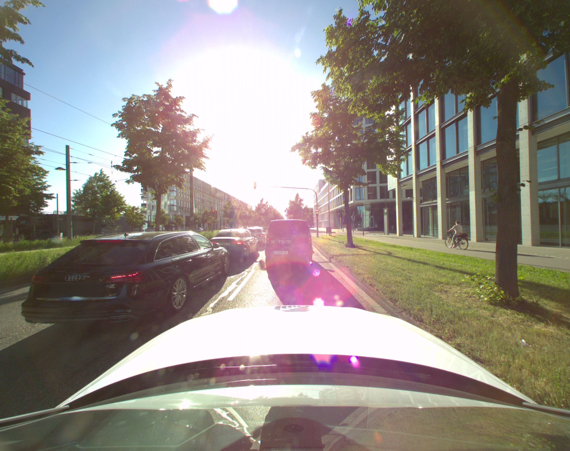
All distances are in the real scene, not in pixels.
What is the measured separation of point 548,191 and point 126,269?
2189 cm

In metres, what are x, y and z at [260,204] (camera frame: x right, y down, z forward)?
(-9.32, -6.23, 68.97)

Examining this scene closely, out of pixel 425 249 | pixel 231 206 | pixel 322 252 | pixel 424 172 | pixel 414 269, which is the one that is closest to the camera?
pixel 414 269

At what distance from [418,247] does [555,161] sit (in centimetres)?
934

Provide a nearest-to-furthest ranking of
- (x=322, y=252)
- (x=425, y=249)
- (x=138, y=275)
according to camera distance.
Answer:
(x=138, y=275)
(x=322, y=252)
(x=425, y=249)

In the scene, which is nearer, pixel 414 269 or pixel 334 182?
pixel 414 269

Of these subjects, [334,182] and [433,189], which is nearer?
[334,182]

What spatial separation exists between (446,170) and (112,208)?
3471 cm

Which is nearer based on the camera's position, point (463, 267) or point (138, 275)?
point (138, 275)

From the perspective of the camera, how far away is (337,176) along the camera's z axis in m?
13.2

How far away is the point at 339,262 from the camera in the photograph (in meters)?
8.18

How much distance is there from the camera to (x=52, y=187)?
27.2 m

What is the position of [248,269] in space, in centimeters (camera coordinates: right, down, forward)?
(-143, 156, 753)

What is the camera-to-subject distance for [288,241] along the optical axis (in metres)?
7.57

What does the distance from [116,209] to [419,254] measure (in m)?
28.5

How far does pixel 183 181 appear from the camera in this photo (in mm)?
16057

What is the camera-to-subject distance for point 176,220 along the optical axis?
59.5 metres

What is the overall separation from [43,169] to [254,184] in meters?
16.2

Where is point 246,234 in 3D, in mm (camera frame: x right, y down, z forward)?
(-2079, 504, 10368)

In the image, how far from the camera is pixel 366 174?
13391 mm

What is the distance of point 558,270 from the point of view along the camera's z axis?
6.69 meters

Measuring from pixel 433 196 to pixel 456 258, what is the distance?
19.1 meters

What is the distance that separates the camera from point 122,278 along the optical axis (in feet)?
9.95
